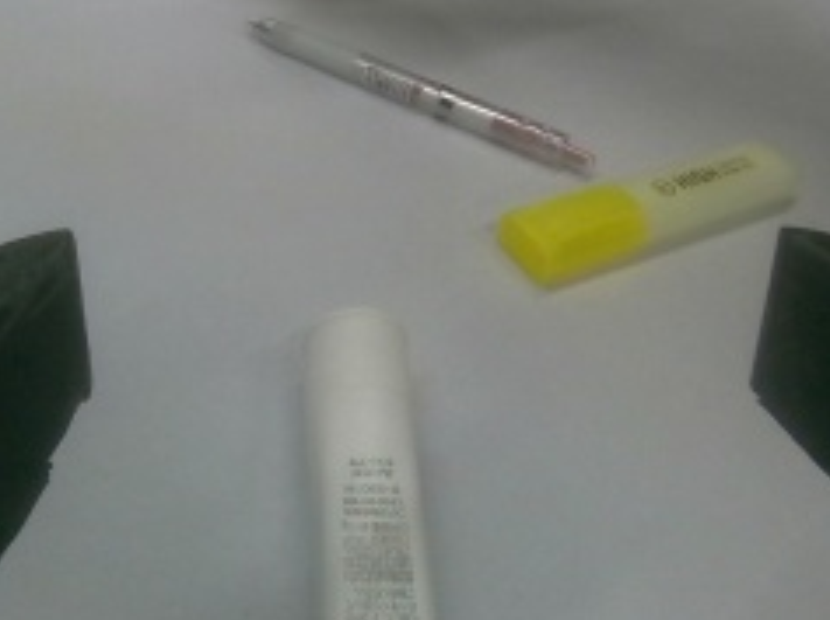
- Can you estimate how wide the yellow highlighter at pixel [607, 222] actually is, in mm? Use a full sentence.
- A gripper closing on the yellow highlighter at pixel [607, 222] needs an opening of about 25 millimetres.
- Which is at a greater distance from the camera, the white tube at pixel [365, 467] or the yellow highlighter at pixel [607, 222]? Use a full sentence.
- Of the white tube at pixel [365, 467] and the yellow highlighter at pixel [607, 222], the one with the larger depth is the yellow highlighter.
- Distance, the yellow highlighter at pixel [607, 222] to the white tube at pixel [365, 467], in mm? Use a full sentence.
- The direct distance between the yellow highlighter at pixel [607, 222] and the white tube at pixel [365, 467] works out to 121 millimetres.
